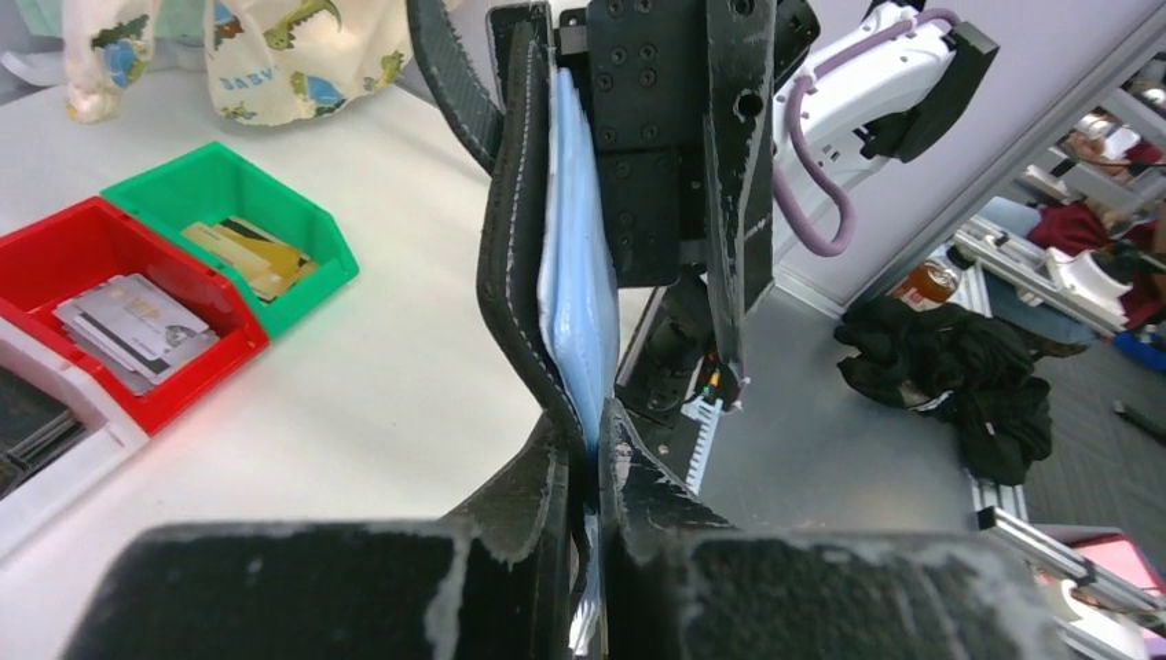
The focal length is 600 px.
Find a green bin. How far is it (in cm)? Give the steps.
Position in the image: (208, 186)
Edges: (168, 164), (325, 297)
Size in the image = √((325 - 168)² + (297 - 164)²) = 206 px
Physical size ≈ 18.2 cm
Distance from the camera = focal length · physical size / size in the image = 600 · 18.2 / 206 = 53.0 cm
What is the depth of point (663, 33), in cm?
19.2
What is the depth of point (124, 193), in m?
0.508
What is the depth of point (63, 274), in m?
0.492
